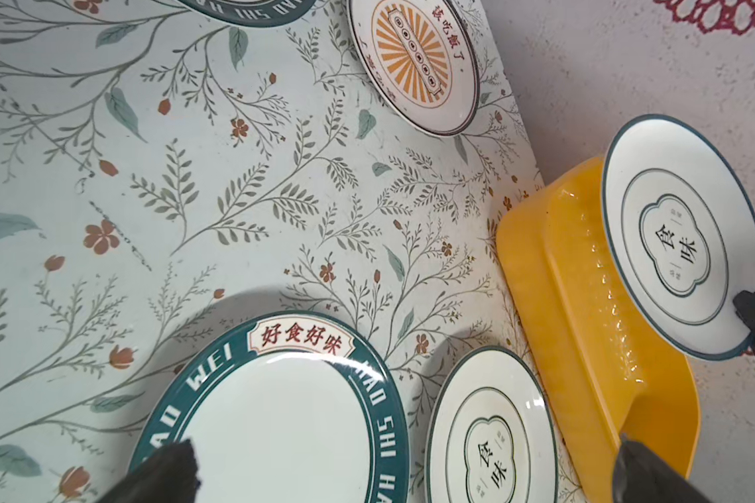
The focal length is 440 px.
How far do the arm's fingertips sit from the orange sunburst at (411, 48)?
(1) 41.5 centimeters
(2) 60.9 centimeters
(3) 28.3 centimeters
(4) 19.3 centimeters

1

How far apart sideways are the gripper tips and the teal-rimmed white plate at (490, 435), and in what direction?
(1) 8.4 centimeters to the left
(2) 8.4 centimeters to the right

2

How far is the teal-rimmed white plate at (490, 435) from me, looking through this camera?
(1) 154.1 centimeters
(2) 78.9 centimeters
(3) 40.4 centimeters
(4) 20.7 centimeters

3

